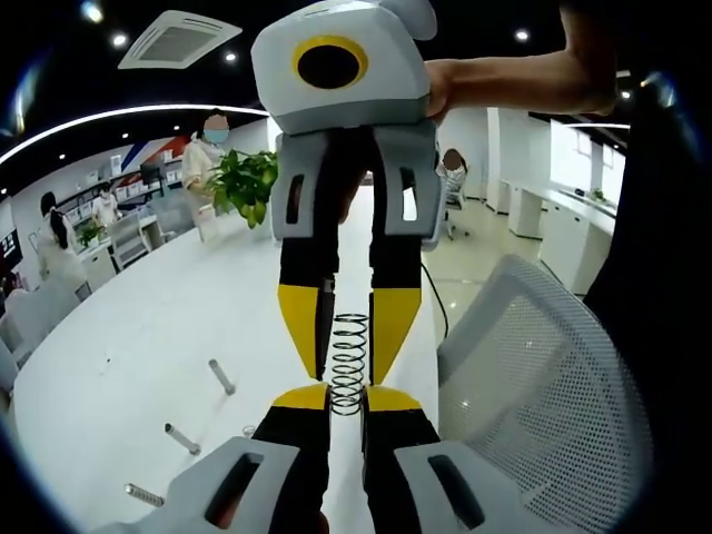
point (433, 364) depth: 0.290 m.
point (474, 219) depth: 3.791 m.
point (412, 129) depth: 0.097 m.
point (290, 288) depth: 0.106 m.
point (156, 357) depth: 0.296 m.
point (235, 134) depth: 4.935 m.
